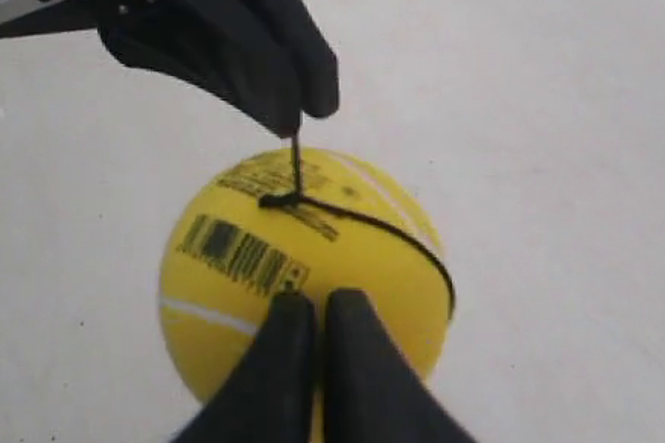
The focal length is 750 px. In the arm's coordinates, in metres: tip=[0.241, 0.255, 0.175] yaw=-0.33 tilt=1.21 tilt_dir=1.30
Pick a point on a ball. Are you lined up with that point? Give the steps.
Ball: pixel (329, 221)
Going straight down, the gripper lands at: (323, 342)
Gap right in the image ≈ 0.002 m
Gap up in the image ≈ 0.011 m
Image right, in the arm's axes = (cos(yaw), sin(yaw)) = (cos(-0.33), sin(-0.33)) = (0.946, -0.324)
Image up, in the arm's axes = (-sin(yaw), cos(yaw)) = (0.324, 0.946)
Move = gap right × image right + gap up × image up = 0.002 × (0.946, -0.324) + 0.011 × (0.324, 0.946) = (0.005, 0.010) m
New position = tip + move = (0.241, 0.255) + (0.005, 0.010) = (0.246, 0.265) m
Length of the move = √(0.005² + 0.010²) = 0.011 m
Lined up (within 0.02 m)? 0.011 < 0.02, so yes
